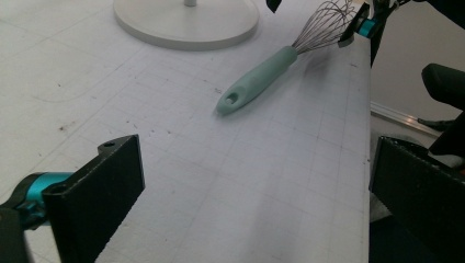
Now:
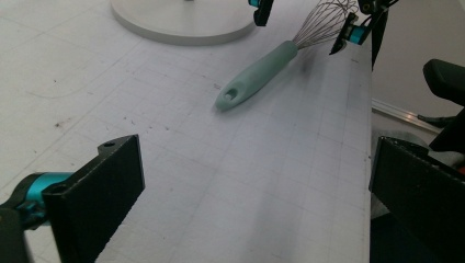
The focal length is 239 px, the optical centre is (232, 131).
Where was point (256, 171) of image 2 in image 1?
[256, 174]
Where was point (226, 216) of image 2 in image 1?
[227, 218]
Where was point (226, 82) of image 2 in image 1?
[227, 87]
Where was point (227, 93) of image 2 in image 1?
[228, 98]
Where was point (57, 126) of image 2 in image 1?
[61, 129]
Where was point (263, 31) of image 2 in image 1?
[264, 36]
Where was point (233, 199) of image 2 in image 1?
[233, 202]
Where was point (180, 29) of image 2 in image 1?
[182, 34]
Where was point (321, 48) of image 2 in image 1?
[321, 53]
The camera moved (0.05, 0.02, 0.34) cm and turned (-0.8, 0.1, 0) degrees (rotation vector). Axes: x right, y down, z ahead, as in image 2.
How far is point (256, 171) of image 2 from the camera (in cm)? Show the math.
Match in image 1: (256, 174)
Lens distortion: small
Without the rotation = (256, 174) rotated by (0.8, -0.1, 0) degrees = (256, 171)
Shift in x = 256 - 256 = 0 px, too small to triangulate
Estimated depth: about 19.4 cm
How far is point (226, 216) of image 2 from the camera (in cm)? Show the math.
Match in image 1: (227, 218)
Lens distortion: small
Without the rotation = (227, 218) rotated by (0.8, -0.1, 0) degrees = (227, 214)
Shift in y = 214 - 216 = -2 px, too small to triangulate
Estimated depth: about 16.8 cm
